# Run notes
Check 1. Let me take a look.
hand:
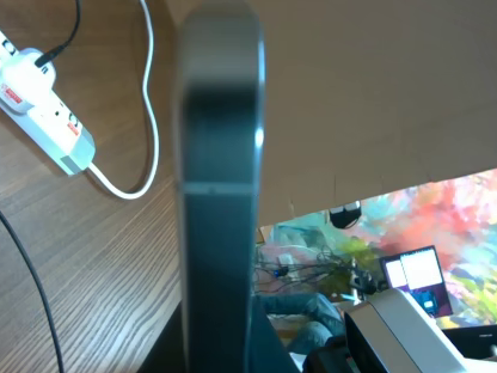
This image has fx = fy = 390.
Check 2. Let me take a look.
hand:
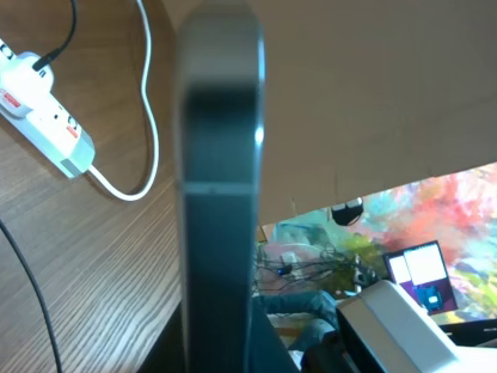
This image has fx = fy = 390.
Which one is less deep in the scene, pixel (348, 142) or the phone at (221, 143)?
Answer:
The phone at (221, 143) is nearer the lens.
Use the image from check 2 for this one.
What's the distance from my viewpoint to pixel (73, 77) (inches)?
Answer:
Somewhere near 20.7 in.
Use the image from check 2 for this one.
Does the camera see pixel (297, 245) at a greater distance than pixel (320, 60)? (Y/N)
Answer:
Y
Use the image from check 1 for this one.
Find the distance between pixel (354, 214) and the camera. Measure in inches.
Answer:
Approximately 57.2 in.
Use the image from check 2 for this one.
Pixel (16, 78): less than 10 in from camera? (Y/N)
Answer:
N
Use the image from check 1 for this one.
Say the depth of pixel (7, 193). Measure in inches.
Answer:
The depth is 15.2 in.
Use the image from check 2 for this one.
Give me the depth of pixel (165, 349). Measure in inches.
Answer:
Depth: 2.6 in.
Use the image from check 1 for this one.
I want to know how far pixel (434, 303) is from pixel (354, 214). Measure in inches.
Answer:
It's about 53.0 in.
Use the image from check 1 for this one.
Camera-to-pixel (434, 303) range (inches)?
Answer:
Close to 95.0 in.
